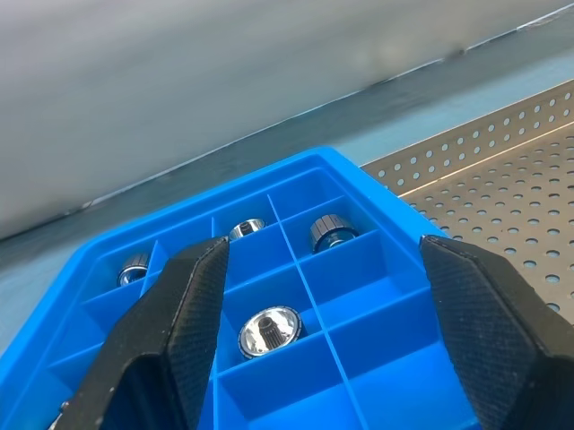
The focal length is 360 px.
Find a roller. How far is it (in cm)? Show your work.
Position in the image: (270, 331)
Endpoints: (239, 342), (299, 317)
Apparent span = sqrt((299 - 239)^2 + (342 - 317)^2) = 65 px
True span: about 3.2 cm
Depth = focal length * true span / apparent span = 360 * 3.2 / 65 = 17.7 cm
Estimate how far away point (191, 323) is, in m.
0.069
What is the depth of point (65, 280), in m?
0.245
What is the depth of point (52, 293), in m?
0.233
